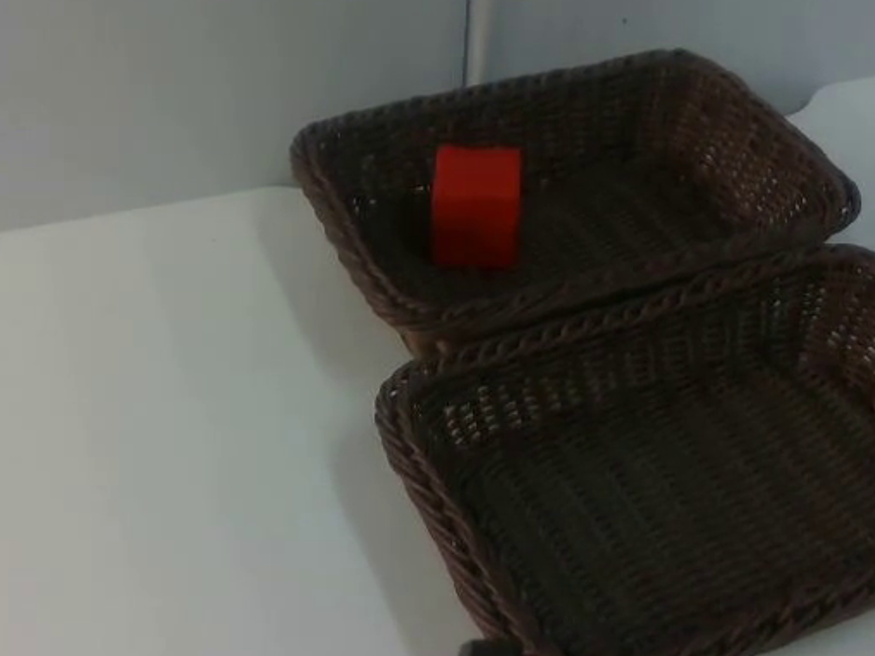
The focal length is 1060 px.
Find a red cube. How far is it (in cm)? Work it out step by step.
Position in the image: (478, 204)
Endpoints: (473, 266), (477, 147)
Span in the image = sqrt((477 - 473)^2 + (266 - 147)^2) = 119 px
Real span ≈ 6.8 cm
Distance from the camera = focal length * real span / span in the image = 1060 * 6.8 / 119 = 60.6 cm
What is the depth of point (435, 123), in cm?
64.4
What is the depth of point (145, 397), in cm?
57.5
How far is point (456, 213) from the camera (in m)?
0.592
